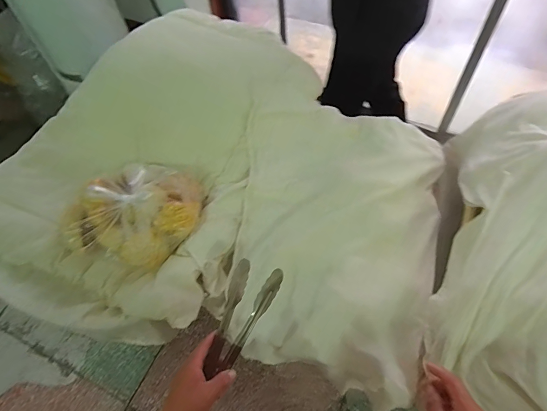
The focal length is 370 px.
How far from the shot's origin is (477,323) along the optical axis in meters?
0.561

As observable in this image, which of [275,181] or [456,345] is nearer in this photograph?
[456,345]

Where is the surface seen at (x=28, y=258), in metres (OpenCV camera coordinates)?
(-0.523, 0.112, 0.788)

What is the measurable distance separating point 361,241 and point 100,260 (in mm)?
540

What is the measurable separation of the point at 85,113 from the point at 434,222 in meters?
0.883

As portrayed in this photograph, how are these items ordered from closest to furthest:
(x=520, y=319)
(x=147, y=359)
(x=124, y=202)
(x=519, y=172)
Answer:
(x=520, y=319) → (x=519, y=172) → (x=124, y=202) → (x=147, y=359)

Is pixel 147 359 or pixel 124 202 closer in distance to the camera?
pixel 124 202

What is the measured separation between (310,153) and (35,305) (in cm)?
66.6

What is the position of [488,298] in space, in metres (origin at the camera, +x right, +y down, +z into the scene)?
(0.322, 0.139, 0.554)

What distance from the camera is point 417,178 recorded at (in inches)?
31.36

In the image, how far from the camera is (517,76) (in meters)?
2.309

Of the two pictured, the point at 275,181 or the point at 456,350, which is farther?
the point at 275,181

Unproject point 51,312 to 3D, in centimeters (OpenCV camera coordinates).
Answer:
(-43.7, 21.0, 72.8)

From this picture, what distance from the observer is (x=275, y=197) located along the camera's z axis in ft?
2.660

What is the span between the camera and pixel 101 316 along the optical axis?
28.36 inches

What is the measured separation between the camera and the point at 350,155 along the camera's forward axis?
0.847 metres

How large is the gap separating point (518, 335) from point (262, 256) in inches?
17.45

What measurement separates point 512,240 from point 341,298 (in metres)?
0.298

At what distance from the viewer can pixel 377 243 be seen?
0.712 metres

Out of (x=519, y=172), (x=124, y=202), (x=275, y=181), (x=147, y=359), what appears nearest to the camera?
(x=519, y=172)

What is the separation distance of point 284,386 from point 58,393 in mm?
915

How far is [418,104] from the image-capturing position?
208.6cm

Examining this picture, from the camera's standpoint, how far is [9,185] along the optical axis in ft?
2.941
